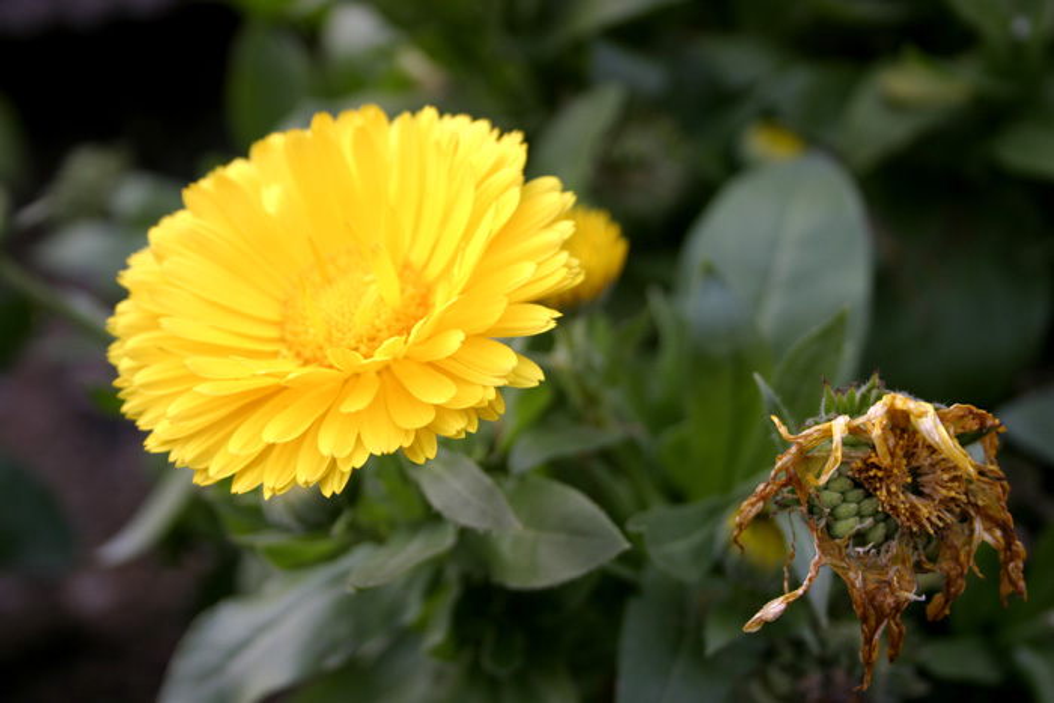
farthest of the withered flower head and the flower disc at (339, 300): The flower disc.
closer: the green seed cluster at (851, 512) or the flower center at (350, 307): The green seed cluster.
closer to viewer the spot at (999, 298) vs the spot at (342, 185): The spot at (342, 185).
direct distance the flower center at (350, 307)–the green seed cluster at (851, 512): 7.6 cm.
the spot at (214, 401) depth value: 17.9 cm.
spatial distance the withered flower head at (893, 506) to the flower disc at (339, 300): 8.2 cm.
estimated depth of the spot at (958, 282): 28.4 cm.
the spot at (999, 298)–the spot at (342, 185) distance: 14.6 cm.
